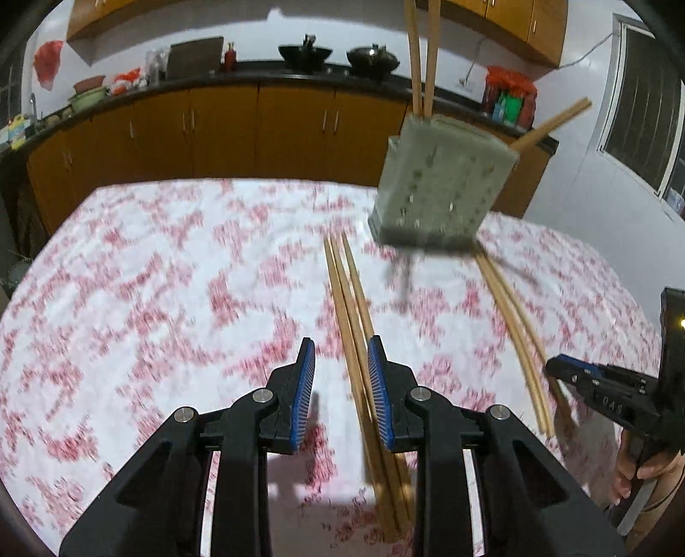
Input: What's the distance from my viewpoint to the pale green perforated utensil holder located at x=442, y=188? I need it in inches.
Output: That's 9.6 inches.
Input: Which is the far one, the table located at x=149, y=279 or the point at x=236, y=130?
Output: The point at x=236, y=130 sits farther back.
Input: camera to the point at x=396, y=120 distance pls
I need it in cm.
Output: Maybe 119.8 centimeters.
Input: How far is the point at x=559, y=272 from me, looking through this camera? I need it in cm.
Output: Approximately 34.2 centimeters.
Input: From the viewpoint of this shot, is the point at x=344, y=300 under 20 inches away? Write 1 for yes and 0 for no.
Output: 1
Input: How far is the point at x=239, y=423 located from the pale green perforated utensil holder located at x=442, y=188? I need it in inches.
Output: It's about 10.2 inches.
